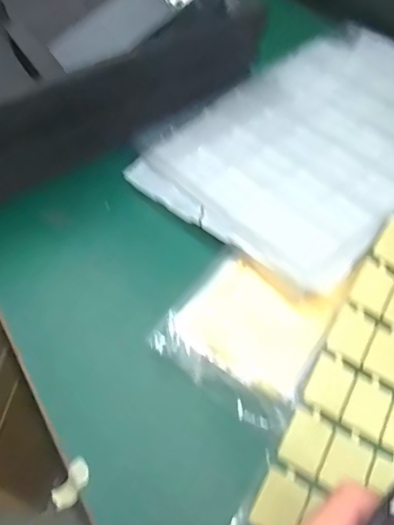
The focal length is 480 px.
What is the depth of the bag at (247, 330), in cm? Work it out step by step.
Opposite edges: (345, 279), (274, 433)
Actual size ≈ 12.6 cm
Size in the image = sqrt((345 - 274)^2 + (433 - 279)^2) = 170 px
Distance = focal length * actual size / size in the image = 480 * 12.6 / 170 = 35.6 cm
